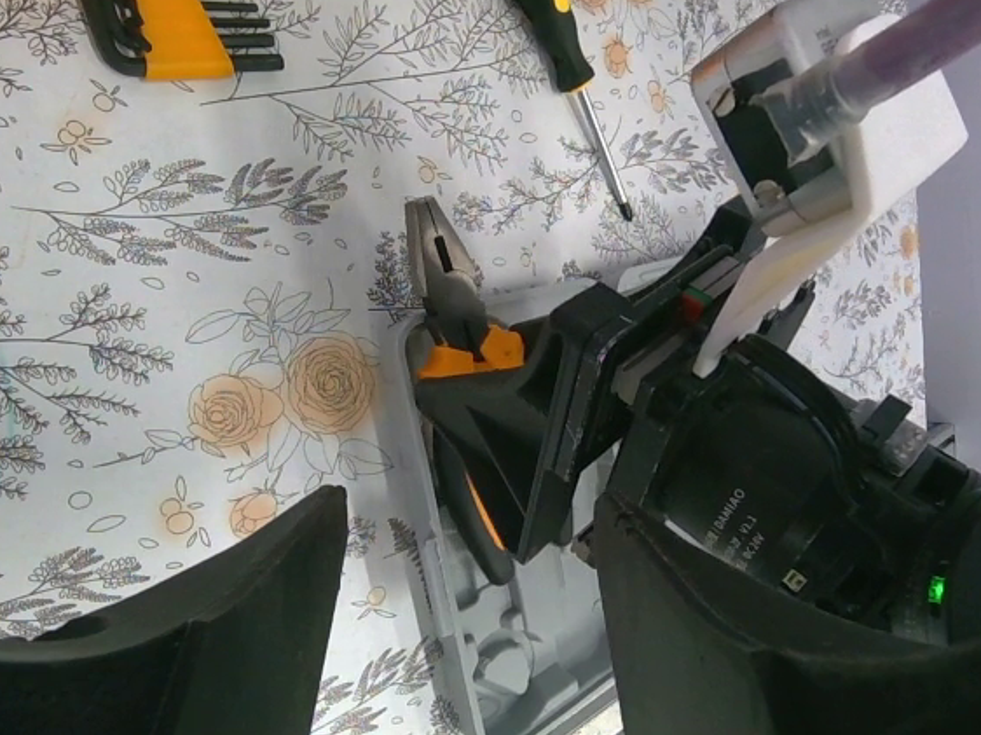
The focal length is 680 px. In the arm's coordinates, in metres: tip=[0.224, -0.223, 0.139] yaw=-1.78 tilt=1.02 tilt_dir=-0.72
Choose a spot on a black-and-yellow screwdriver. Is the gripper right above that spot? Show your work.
Black-and-yellow screwdriver: at (582, 95)
Where the gripper would land: (255, 456)
Gap right in the image ≈ 0.168 m
Gap up in the image ≈ 0.174 m
Image right, in the arm's axes = (cos(yaw), sin(yaw)) = (cos(-1.78), sin(-1.78)) = (-0.208, -0.978)
Image up, in the arm's axes = (-sin(yaw), cos(yaw)) = (0.978, -0.208)
Move = gap right · image right + gap up · image up = 0.168 · (-0.208, -0.978) + 0.174 · (0.978, -0.208) = (0.135, -0.200) m
New position = tip + move = (0.224, -0.223) + (0.135, -0.200) = (0.359, -0.423) m
Distance to move = √(0.135² + (-0.200)²) = 0.241 m
Lined up (within 0.02 m)? 0.241 ≥ 0.02, so no
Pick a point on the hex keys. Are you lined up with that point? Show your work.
Hex keys: at (184, 28)
Where the gripper would land: (255, 456)
Gap right in the image ≈ -0.025 m
Gap up in the image ≈ 0.143 m
Image right, in the arm's axes = (cos(yaw), sin(yaw)) = (cos(-1.78), sin(-1.78)) = (-0.208, -0.978)
Image up, in the arm's axes = (-sin(yaw), cos(yaw)) = (0.978, -0.208)
Move = gap right · image right + gap up · image up = -0.025 · (-0.208, -0.978) + 0.143 · (0.978, -0.208) = (0.145, -0.005) m
New position = tip + move = (0.224, -0.223) + (0.145, -0.005) = (0.369, -0.228) m
Distance to move = √(0.145² + (-0.005)²) = 0.145 m
Lined up (within 0.02 m)? 0.145 ≥ 0.02, so no
